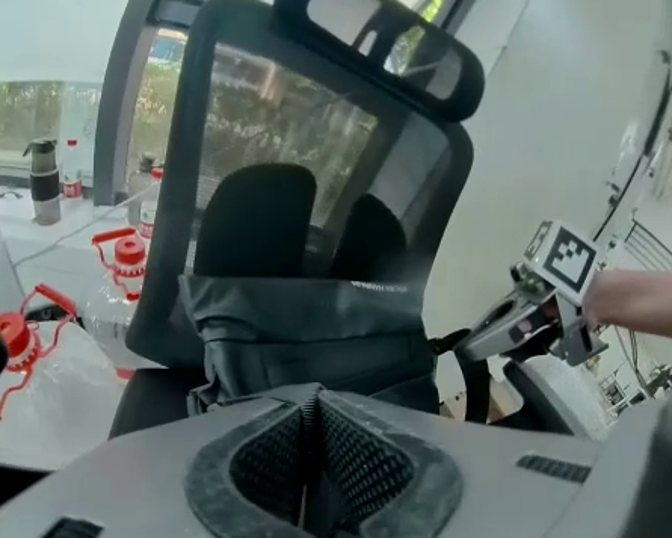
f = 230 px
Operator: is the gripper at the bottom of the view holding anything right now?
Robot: no, it doesn't look like it's holding anything.
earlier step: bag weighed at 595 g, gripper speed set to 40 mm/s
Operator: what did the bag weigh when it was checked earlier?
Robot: the bag weighed 595 g.
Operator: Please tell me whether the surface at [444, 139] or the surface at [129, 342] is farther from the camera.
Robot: The surface at [444, 139].
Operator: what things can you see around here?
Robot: office chair, dark bag, bottles, a tumbler, windows, a hand and a device with a black and white marker
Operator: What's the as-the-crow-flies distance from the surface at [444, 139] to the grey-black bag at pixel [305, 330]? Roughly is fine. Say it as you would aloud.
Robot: Seventeen inches.
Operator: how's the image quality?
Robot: daylit, a bit soft and hazy
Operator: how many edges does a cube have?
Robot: a cube has 12 edges.
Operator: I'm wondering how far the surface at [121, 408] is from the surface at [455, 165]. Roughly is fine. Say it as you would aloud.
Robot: Twenty-seven inches.
